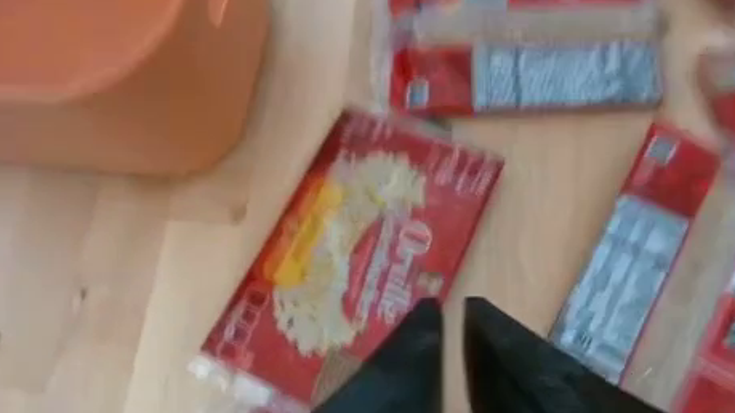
<question>Range to the label-up bag @ (345, 252) (centimetres)?</question>
<answer>27.1 cm</answer>
<question>The spot at (686, 71) — depth (centimetres)?</question>
<answer>30.1 cm</answer>
<question>How far does the camera sit from the spot at (630, 37) (centimetres)?</question>
<answer>30.3 cm</answer>
<question>Quick one: the spot at (117, 124) nearer the lens than the spot at (0, 15)?</question>
<answer>Yes</answer>
